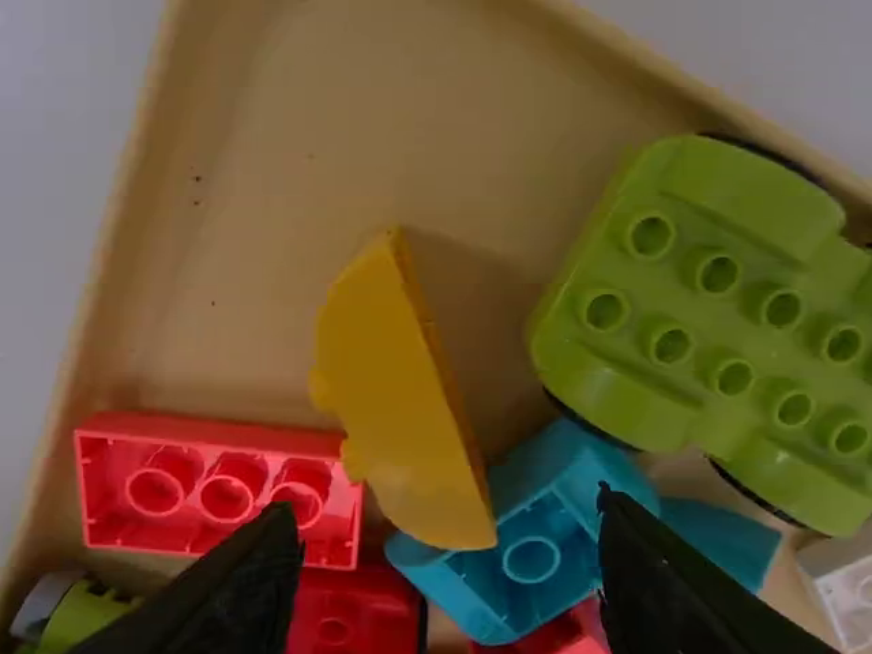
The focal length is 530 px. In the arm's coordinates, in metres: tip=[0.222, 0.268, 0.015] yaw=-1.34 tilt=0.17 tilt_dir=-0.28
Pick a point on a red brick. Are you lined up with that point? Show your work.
Red brick: pixel (225, 477)
Where the gripper would land: (446, 494)
Offset right in the picture ≈ -0.049 m
Offset up in the picture ≈ -0.007 m (measured in the arm's xy plane; from this camera angle, the point appears above the landing spot)
Picture right, in the arm's axes = (cos(yaw), sin(yaw)) = (cos(-1.34), sin(-1.34)) = (0.229, -0.973)
Picture up, in the arm's axes = (-sin(yaw), cos(yaw)) = (0.973, 0.229)
Move = offset right × picture right + offset up × picture up = -0.049 × (0.229, -0.973) + (-0.007) × (0.973, 0.229) = (-0.018, 0.046) m
Goal = tip + move = (0.222, 0.268) + (-0.018, 0.046) = (0.204, 0.314) m
Distance to move = √((-0.018)² + 0.046²) = 0.049 m
Lined up (within 0.02 m)? 0.049 ≥ 0.02, so no
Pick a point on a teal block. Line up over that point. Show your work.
Teal block: pixel (545, 544)
Where the gripper would land: (446, 494)
Offset right in the picture ≈ 0.023 m
Offset up in the picture ≈ -0.023 m
Picture right, in the arm's axes = (cos(yaw), sin(yaw)) = (cos(-1.34), sin(-1.34)) = (0.229, -0.973)
Picture up, in the arm's axes = (-sin(yaw), cos(yaw)) = (0.973, 0.229)
Move = offset right × picture right + offset up × picture up = 0.023 × (0.229, -0.973) + (-0.023) × (0.973, 0.229) = (-0.017, -0.028) m
Goal = tip + move = (0.222, 0.268) + (-0.017, -0.028) = (0.205, 0.240) m
Distance to move = √((-0.017)² + (-0.028)²) = 0.033 m
Lined up already (within 0.02 m)? 0.033 ≥ 0.02, so no
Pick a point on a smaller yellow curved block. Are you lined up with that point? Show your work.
Smaller yellow curved block: pixel (402, 409)
Where the gripper would land: (446, 494)
Offset right in the picture ≈ -0.008 m
Offset up in the picture ≈ 0.018 m
Picture right, in the arm's axes = (cos(yaw), sin(yaw)) = (cos(-1.34), sin(-1.34)) = (0.229, -0.973)
Picture up, in the arm's axes = (-sin(yaw), cos(yaw)) = (0.973, 0.229)
Move = offset right × picture right + offset up × picture up = -0.008 × (0.229, -0.973) + 0.018 × (0.973, 0.229) = (0.016, 0.012) m
Goal = tip + move = (0.222, 0.268) + (0.016, 0.012) = (0.238, 0.280) m
Distance to move = √(0.016² + 0.012²) = 0.02000 m
Lined up (within 0.02 m)? 0.02000 ≥ 0.02, so no
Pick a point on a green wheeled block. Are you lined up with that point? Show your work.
Green wheeled block: pixel (709, 299)
Where the gripper would land: (446, 494)
Offset right in the picture ≈ 0.052 m
Offset up in the picture ≈ 0.036 m
Picture right, in the arm's axes = (cos(yaw), sin(yaw)) = (cos(-1.34), sin(-1.34)) = (0.229, -0.973)
Picture up, in the arm's axes = (-sin(yaw), cos(yaw)) = (0.973, 0.229)
Move = offset right × picture right + offset up × picture up = 0.052 × (0.229, -0.973) + 0.036 × (0.973, 0.229) = (0.047, -0.042) m
Goal = tip + move = (0.222, 0.268) + (0.047, -0.042) = (0.269, 0.226) m
Distance to move = √(0.047² + (-0.042)²) = 0.063 m
Lined up (within 0.02 m)? 0.063 ≥ 0.02, so no
